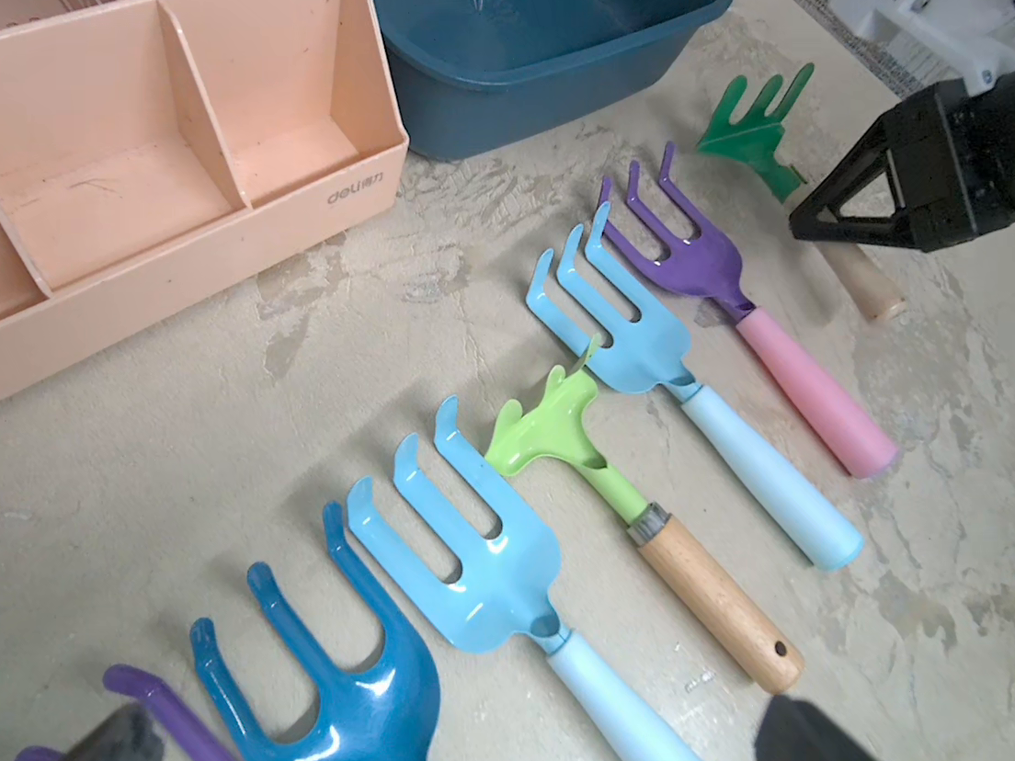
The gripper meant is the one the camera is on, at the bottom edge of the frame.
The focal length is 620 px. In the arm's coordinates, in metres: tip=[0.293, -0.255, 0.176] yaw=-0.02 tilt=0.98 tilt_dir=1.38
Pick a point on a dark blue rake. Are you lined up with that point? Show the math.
Dark blue rake: pixel (340, 709)
Spot straight below the gripper: (368, 734)
Gap right in the image ≈ -0.010 m
Gap up in the image ≈ 0.007 m
Image right, in the arm's axes = (cos(yaw), sin(yaw)) = (cos(-0.02), sin(-0.02)) = (1.000, -0.020)
Image up, in the arm's axes = (-sin(yaw), cos(yaw)) = (0.020, 1.000)
Move = gap right · image right + gap up · image up = -0.010 · (1.000, -0.020) + 0.007 · (0.020, 1.000) = (-0.010, 0.007) m
Goal = tip + move = (0.293, -0.255) + (-0.010, 0.007) = (0.283, -0.248) m
Length of the move = √((-0.010)² + 0.007²) = 0.012 m
Lined up (within 0.02 m)? 0.012 < 0.02, so yes
